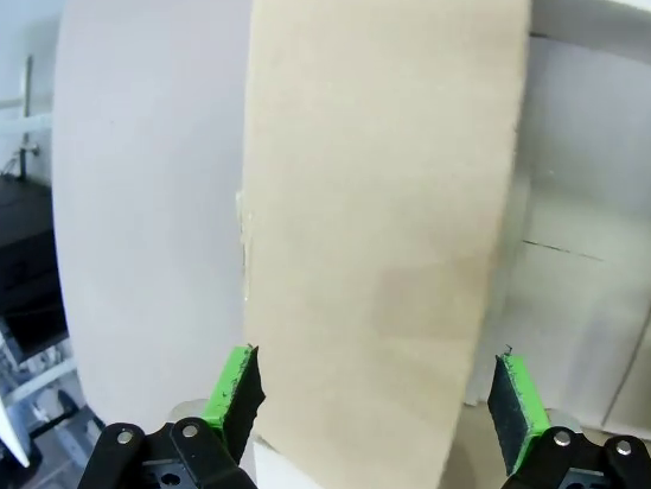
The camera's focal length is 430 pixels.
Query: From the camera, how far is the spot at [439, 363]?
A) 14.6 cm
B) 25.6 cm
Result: A
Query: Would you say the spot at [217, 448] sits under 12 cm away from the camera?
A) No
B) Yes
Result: B
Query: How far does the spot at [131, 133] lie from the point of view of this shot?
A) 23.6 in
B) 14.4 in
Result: B
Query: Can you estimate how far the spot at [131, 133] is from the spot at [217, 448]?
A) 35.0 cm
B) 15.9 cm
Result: A
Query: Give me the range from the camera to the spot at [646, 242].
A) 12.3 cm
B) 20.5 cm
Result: B
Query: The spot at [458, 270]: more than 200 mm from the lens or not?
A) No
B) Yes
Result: A
